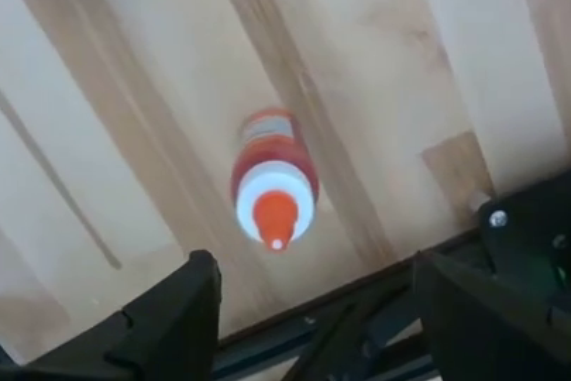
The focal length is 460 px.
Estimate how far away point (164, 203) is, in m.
0.26
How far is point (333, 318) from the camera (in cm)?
25.6
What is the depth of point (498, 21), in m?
0.23
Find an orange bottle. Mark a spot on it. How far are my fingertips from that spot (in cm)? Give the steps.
Where the fingertips would meet: at (319, 267), depth ≈ 10.9 cm
Orange bottle: at (275, 185), depth ≈ 15.8 cm
Forward = object depth - fingertip depth = 15.8 - 10.9 = 4.9 cm
Right of the fingertips ≈ -1.0 cm
Down from the fingertips ≈ -2.0 cm
Straight-line distance = sqrt(forward^2 + right^2 + down^2) = sqrt(4.9^2 + (-1.0)^2 + (-2.0)^2) = 5.4 cm
